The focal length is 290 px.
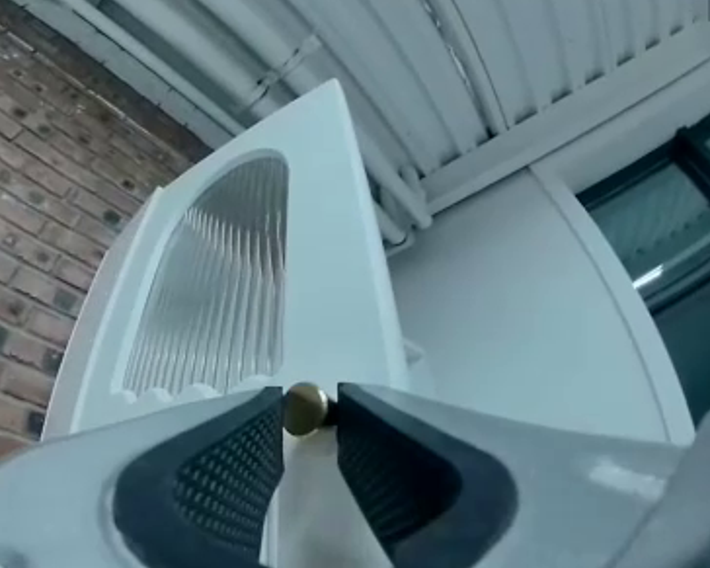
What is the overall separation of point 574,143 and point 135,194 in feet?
6.420

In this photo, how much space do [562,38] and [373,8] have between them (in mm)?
982

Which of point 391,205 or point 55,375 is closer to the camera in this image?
point 55,375

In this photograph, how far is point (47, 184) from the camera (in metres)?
0.422

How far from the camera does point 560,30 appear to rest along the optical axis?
98.7cm

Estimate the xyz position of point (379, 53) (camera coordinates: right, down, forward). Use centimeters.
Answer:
(13.3, -98.5, 105.1)

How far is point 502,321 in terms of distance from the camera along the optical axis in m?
1.301

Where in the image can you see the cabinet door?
[209, 285]

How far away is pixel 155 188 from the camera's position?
684 mm

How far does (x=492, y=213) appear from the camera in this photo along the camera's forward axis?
1.506 meters

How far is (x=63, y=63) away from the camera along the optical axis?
46.2cm

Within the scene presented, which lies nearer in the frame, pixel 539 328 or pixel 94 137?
pixel 94 137

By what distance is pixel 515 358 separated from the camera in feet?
3.980

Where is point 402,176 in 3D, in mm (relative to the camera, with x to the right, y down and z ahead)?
(286, -612, 1629)

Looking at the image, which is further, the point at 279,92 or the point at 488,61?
the point at 488,61

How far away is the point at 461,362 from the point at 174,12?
169.8 centimetres

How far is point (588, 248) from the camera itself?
116.8 centimetres

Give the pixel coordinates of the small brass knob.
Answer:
(305, 414)

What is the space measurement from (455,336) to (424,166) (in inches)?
37.51
